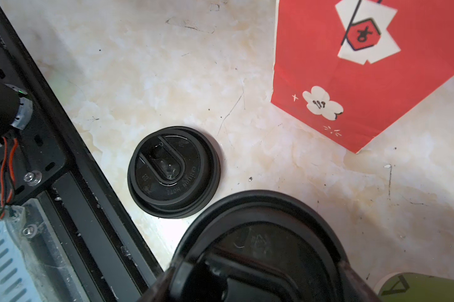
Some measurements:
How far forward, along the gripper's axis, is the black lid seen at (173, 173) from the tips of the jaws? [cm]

11.0 centimeters

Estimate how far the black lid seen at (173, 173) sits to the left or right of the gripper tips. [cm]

Left by 7.7 centimeters

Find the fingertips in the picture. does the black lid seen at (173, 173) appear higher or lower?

Higher

